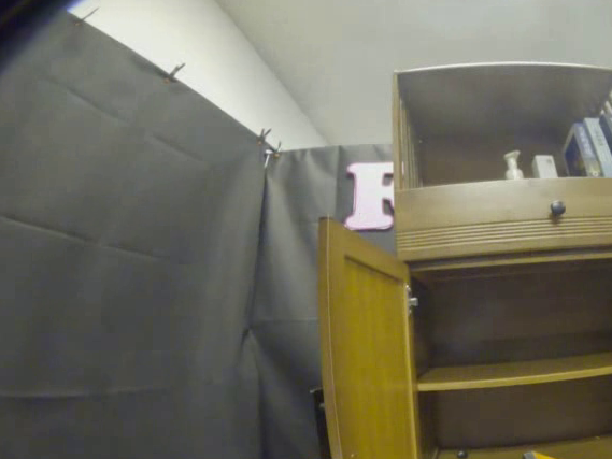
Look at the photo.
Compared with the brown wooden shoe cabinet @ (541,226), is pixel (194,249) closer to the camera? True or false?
False.
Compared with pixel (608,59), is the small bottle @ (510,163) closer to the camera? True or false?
True.
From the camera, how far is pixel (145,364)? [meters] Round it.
0.81 m.
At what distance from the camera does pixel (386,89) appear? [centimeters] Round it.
276 cm.
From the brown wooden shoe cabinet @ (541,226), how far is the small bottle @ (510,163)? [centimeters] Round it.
42 cm.
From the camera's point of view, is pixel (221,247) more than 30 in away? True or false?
True.
